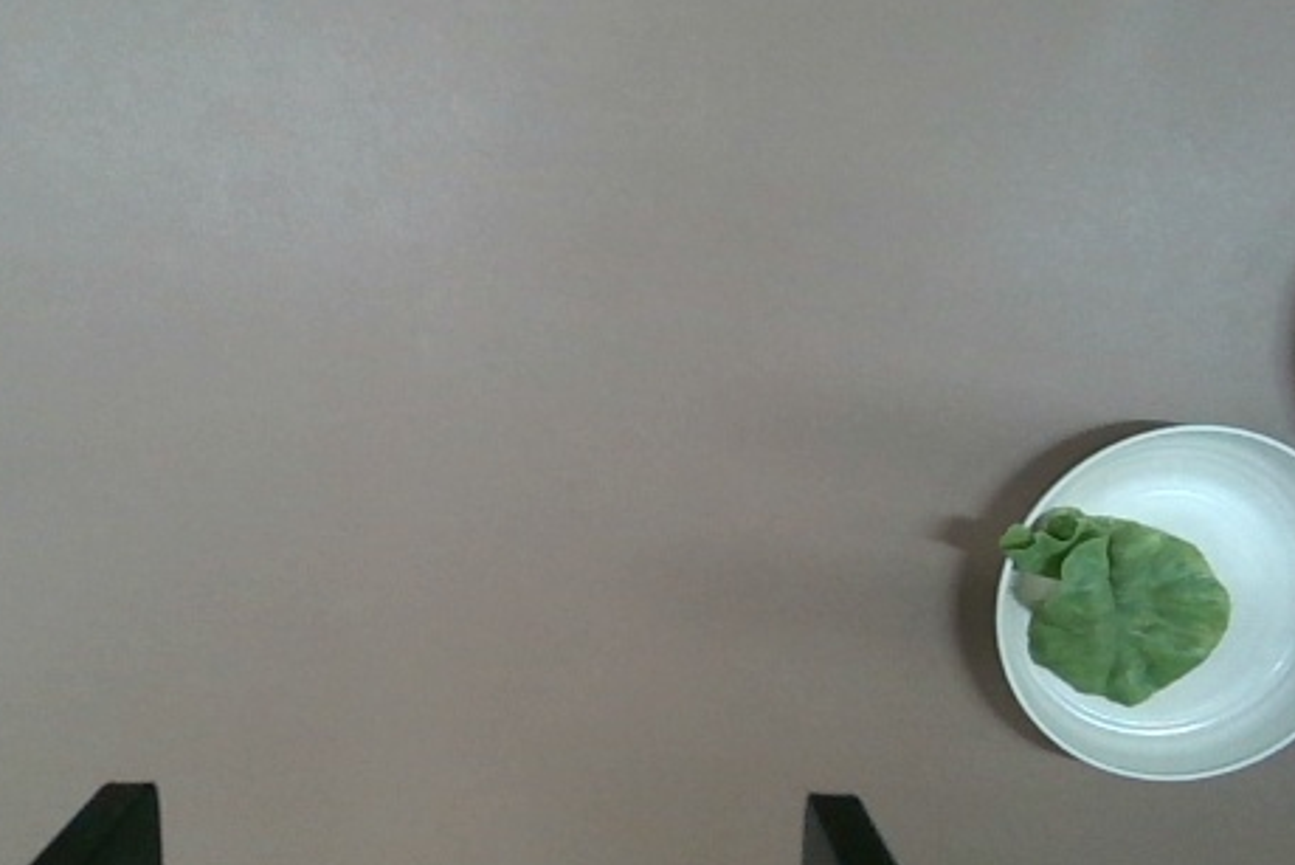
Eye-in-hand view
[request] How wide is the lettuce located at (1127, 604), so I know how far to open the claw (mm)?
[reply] Something like 102 millimetres.
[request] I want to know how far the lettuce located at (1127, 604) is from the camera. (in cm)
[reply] Estimated at 58.7 centimetres.
